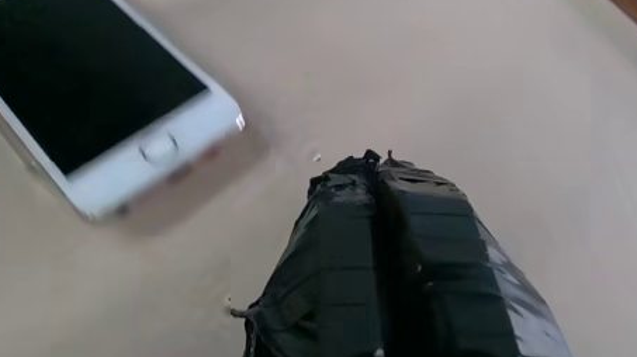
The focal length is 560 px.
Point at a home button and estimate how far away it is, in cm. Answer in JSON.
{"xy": [159, 149], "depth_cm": 16.1}
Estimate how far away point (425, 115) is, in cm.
17.9
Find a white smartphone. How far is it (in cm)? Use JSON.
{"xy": [138, 131], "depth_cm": 16.4}
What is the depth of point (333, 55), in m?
0.19
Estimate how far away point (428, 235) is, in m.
0.07
